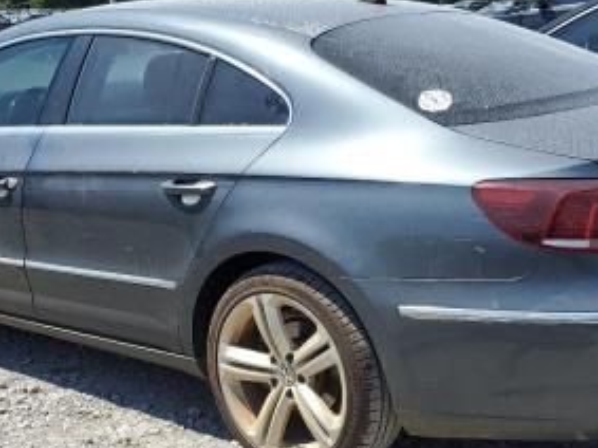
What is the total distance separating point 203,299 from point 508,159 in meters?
1.18

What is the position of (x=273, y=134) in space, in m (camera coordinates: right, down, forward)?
(-0.08, -0.28, 3.42)

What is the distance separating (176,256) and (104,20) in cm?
108

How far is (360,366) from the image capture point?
10.5ft

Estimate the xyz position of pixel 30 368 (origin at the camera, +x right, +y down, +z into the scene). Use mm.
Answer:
(-1142, 616, 4626)

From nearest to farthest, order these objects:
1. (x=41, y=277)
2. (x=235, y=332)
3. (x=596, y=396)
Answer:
(x=596, y=396) < (x=235, y=332) < (x=41, y=277)

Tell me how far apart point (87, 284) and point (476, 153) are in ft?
5.36

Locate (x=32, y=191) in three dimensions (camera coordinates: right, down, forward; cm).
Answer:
(-101, -12, 414)

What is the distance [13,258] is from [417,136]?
6.21 ft

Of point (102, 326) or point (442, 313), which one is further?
point (102, 326)

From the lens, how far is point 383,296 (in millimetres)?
3089

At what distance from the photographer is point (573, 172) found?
2.90 m

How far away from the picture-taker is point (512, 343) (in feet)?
9.64

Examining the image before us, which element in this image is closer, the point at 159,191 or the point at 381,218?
the point at 381,218

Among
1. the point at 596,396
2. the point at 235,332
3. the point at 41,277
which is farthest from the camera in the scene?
the point at 41,277

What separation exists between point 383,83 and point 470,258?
694 millimetres

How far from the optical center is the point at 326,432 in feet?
10.9

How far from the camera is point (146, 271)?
148 inches

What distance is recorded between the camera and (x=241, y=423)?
358cm

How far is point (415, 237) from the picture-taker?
9.94ft

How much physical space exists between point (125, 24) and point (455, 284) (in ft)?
5.79

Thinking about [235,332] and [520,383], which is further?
[235,332]

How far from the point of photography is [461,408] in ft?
10.1
